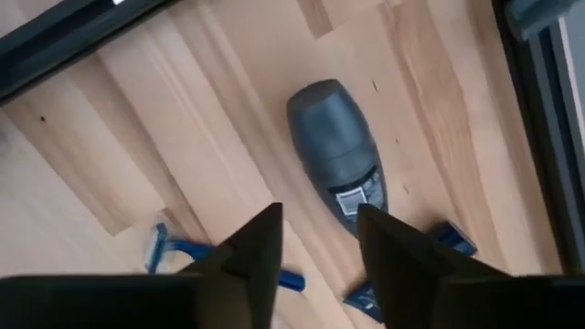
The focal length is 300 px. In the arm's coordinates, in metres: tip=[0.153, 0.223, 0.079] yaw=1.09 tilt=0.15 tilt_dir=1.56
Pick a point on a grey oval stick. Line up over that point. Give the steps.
Grey oval stick: pixel (337, 155)
Where the gripper would land: (291, 157)
Offset right in the image ~ 0.020 m
Offset up in the image ~ 0.011 m
Image right, in the arm's axes = (cos(yaw), sin(yaw)) = (cos(1.09), sin(1.09)) = (0.462, 0.887)
Image up, in the arm's axes = (-sin(yaw), cos(yaw)) = (-0.887, 0.462)
Move = offset right * image right + offset up * image up = 0.020 * (0.462, 0.887) + 0.011 * (-0.887, 0.462) = (-0.001, 0.023) m
New position = tip + move = (0.153, 0.223) + (-0.001, 0.023) = (0.152, 0.246) m
Distance to move = sqrt((-0.001)**2 + 0.023**2) = 0.023 m
Already lined up (within 0.02 m)? 0.023 >= 0.02, so no
